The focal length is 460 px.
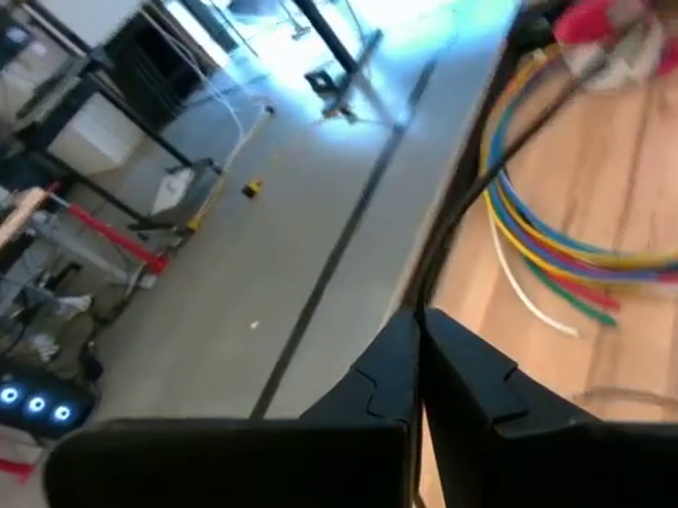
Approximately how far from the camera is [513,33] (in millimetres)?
530

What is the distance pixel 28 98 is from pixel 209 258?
137.1 cm

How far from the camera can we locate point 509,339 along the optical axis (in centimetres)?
33.6

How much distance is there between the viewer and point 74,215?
105.73 inches

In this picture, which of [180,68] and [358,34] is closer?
[358,34]

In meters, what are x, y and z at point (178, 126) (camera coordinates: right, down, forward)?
(-1.475, -1.182, 4.339)

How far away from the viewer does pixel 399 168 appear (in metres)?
1.993

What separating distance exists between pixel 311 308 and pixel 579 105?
57.12 inches

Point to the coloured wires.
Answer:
(593, 261)

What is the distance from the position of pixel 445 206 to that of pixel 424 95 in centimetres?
195.2

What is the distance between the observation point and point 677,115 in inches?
14.02

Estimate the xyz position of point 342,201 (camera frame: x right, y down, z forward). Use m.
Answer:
(0.019, -0.241, 2.100)

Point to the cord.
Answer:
(449, 223)

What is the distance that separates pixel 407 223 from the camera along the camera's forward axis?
175.2cm

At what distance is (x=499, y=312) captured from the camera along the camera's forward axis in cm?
35.4

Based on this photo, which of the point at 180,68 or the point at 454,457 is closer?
the point at 454,457

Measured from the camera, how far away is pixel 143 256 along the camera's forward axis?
9.336 ft

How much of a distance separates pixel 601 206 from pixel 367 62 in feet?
8.943

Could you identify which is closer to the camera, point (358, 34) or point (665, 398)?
point (665, 398)
